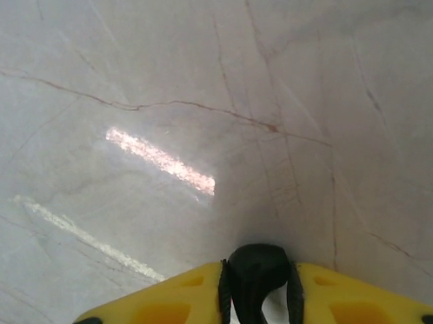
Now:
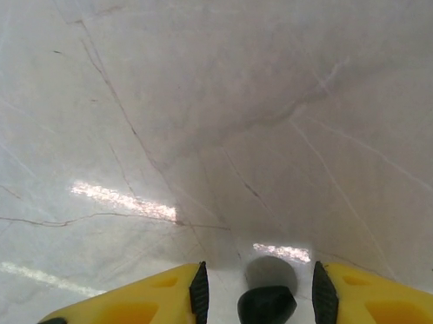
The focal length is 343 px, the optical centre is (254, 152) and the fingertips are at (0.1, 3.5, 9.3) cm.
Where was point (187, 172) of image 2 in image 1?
[298, 64]
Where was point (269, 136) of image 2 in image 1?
[417, 32]
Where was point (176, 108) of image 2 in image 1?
out of view
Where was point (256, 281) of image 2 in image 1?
[344, 216]
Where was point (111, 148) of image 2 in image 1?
[214, 21]
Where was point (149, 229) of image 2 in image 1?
[233, 130]
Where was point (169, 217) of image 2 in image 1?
[260, 119]
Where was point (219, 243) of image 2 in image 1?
[313, 161]
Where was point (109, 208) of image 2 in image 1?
[192, 96]
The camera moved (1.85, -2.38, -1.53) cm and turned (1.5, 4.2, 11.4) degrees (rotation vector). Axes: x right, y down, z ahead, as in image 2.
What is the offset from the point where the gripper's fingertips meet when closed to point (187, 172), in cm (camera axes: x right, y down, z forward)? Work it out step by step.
Match in image 1: (298, 64)
Lens distortion: small
Without the rotation = (298, 64) rotated by (-1.5, -4.2, -11.4) degrees = (255, 69)
Parallax in y = 69 - 172 = -103 px
Pixels from centre = 69 - 152 = -83 px
Depth = (focal length * move down - pixels from centre * move ahead) / parallax = (343 * (-2.38) - (-83) * (-1.53)) / (-103) = (-816.34 - 126.99) / (-103) = -943.33 / (-103) = 9.2 cm
Right of the camera = (x - centre x) * depth / focal length = (187 - 254) * 9.2 / 343 = -1.8 cm
Down from the camera = (y - centre y) * depth / focal length = (172 - 152) * 9.2 / 343 = 0.5 cm
Offset = (right, down, depth) - fingertips = (-1.8, 0.5, 9.2) - (0.1, 3.5, 9.3) = (-1.9, -3.0, -0.1) cm
Between the fingers? no
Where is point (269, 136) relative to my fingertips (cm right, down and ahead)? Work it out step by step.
Match in image 1: (417, 32)
Lens distortion: small
Without the rotation = (417, 32) rotated by (-1.5, -4.2, -11.4) degrees = (361, 19)
Parallax in y = 19 - 136 = -117 px
Pixels from centre = 19 - 152 = -133 px
Depth = (focal length * move down - pixels from centre * move ahead) / parallax = (343 * (-2.38) - (-133) * (-1.53)) / (-117) = (-816.34 - 203.49) / (-117) = -1019.83 / (-117) = 8.7 cm
Right of the camera = (x - centre x) * depth / focal length = (269 - 254) * 8.7 / 343 = 0.4 cm
Down from the camera = (y - centre y) * depth / focal length = (136 - 152) * 8.7 / 343 = -0.4 cm
Offset = (right, down, depth) - fingertips = (0.4, -0.4, 8.7) - (0.1, 3.5, 9.3) = (0.3, -3.9, -0.6) cm
Between the fingers? no
